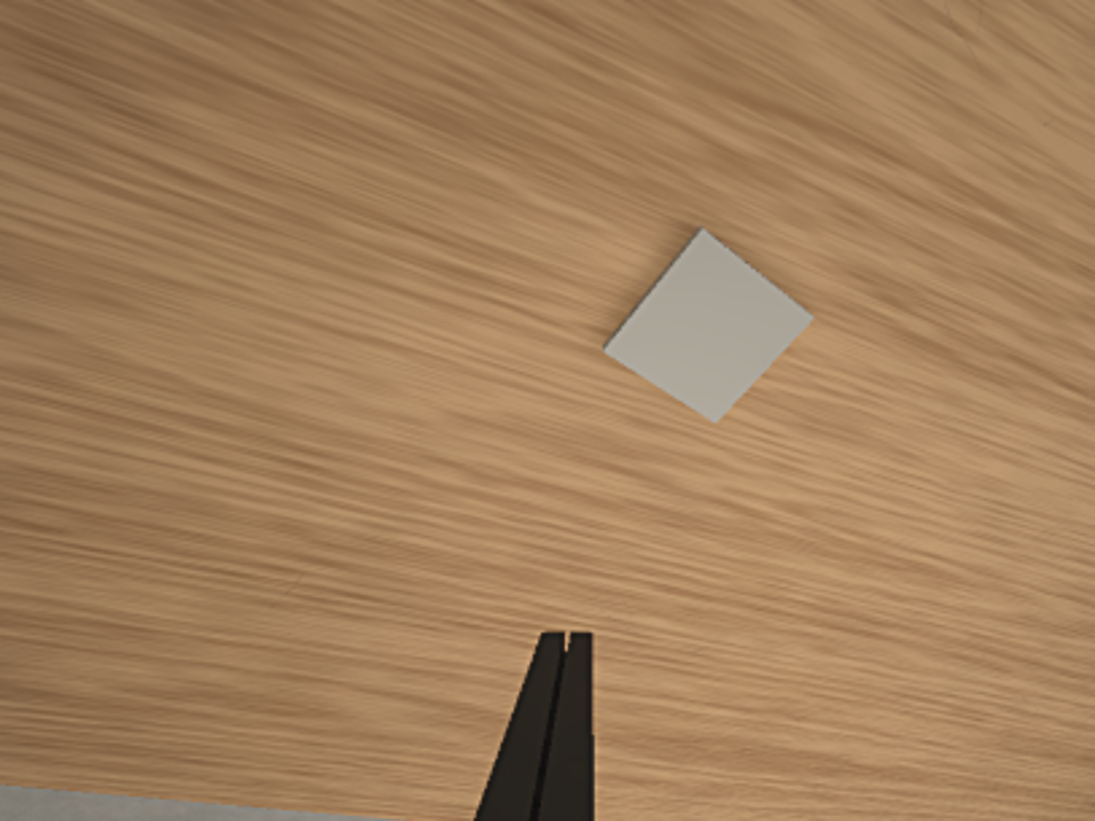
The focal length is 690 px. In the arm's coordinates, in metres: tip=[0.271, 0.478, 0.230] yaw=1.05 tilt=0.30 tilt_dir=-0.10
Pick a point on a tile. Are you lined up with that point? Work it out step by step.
Tile: pixel (706, 327)
Spot straight below the gripper: (550, 205)
Offset right in the image ≈ 0.072 m
Offset up in the image ≈ -0.060 m
Image right, in the arm's axes = (cos(yaw), sin(yaw)) = (cos(1.05), sin(1.05)) = (0.498, 0.867)
Image up, in the arm's axes = (-sin(yaw), cos(yaw)) = (-0.867, 0.498)
Move = offset right · image right + offset up · image up = 0.072 · (0.498, 0.867) + (-0.060) · (-0.867, 0.498) = (0.088, 0.033) m
Target = tip + move = (0.271, 0.478) + (0.088, 0.033) = (0.359, 0.511) m
Length of the move = √(0.088² + 0.033²) = 0.094 m
Lined up (within 0.02 m)? 0.094 ≥ 0.02, so no
